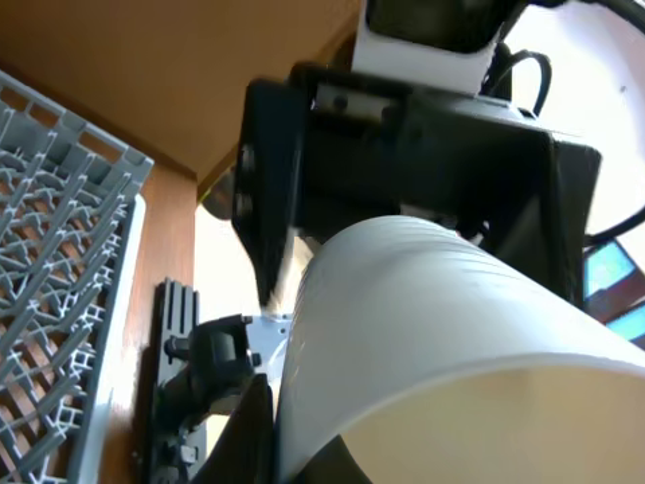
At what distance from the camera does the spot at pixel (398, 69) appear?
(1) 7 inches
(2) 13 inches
1
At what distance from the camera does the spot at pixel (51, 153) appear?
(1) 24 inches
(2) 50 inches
1
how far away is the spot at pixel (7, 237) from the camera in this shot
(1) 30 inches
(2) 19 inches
2
